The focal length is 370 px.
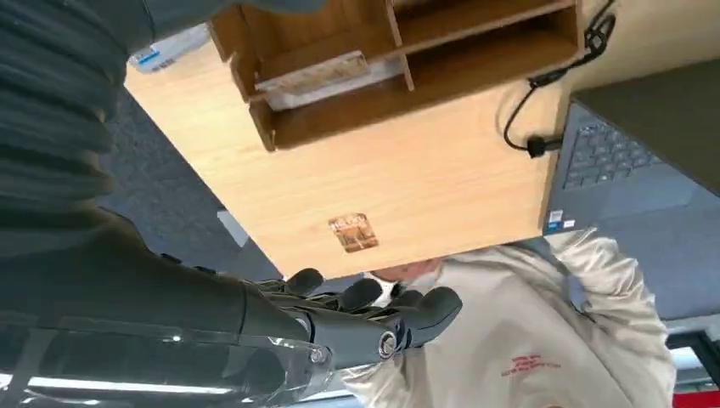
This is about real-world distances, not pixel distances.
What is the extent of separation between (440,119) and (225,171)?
25.7 centimetres

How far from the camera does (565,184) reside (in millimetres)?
474

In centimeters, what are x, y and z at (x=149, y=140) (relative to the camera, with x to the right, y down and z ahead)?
(-75.3, -23.6, 130.4)

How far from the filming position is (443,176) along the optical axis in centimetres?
46.4

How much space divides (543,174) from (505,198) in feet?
0.190

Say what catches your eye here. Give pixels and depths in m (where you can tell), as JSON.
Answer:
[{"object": "grey-white sensor", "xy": [170, 47]}, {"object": "small brown card", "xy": [351, 232], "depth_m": 0.547}]

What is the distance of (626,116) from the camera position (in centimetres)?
31.3

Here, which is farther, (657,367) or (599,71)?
(657,367)

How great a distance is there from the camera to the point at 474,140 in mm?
418

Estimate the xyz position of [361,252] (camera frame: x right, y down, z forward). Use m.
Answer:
(0.001, 0.072, 0.587)

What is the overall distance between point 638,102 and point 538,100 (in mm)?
86

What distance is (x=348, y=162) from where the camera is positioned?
438 mm

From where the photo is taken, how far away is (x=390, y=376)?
669 millimetres

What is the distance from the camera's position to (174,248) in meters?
1.791

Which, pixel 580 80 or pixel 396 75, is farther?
pixel 580 80

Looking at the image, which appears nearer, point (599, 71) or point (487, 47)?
point (487, 47)

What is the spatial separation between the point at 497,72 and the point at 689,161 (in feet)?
0.490

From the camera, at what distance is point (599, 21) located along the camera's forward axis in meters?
0.310
